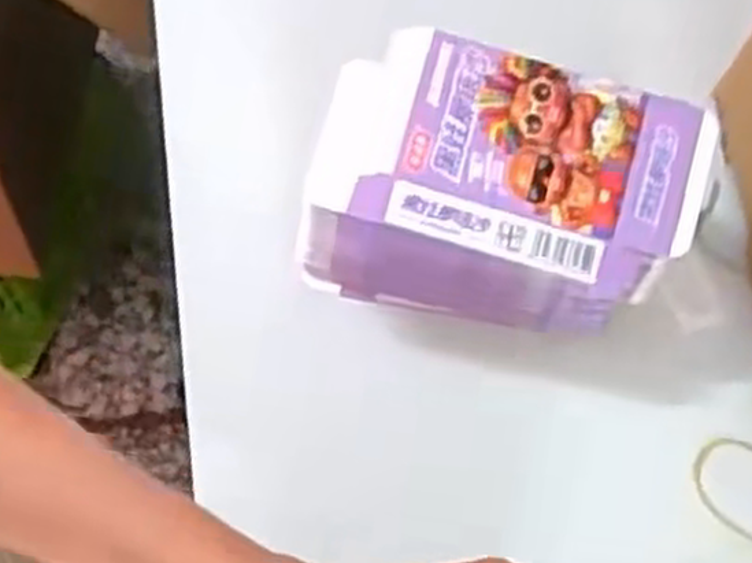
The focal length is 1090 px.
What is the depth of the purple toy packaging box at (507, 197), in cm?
45.4
